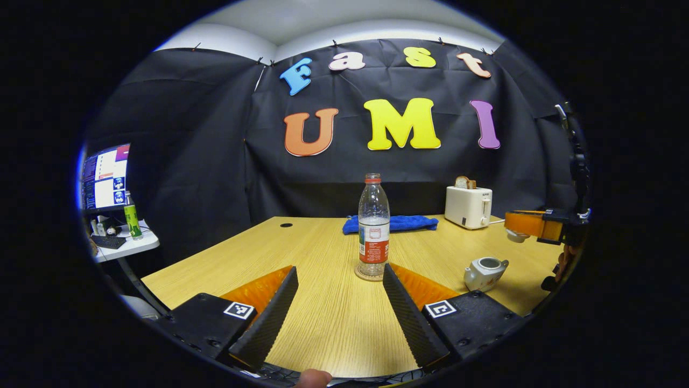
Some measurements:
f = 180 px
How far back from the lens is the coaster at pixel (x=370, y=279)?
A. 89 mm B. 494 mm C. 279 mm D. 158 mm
C
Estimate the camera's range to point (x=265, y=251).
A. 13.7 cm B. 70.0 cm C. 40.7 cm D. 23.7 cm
C
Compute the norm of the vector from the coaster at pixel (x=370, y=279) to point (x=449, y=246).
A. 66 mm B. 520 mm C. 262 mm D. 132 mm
C
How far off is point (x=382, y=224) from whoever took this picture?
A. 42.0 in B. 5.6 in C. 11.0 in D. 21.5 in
C
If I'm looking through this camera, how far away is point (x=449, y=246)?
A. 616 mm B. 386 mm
B
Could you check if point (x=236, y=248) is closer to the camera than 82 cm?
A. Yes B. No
A
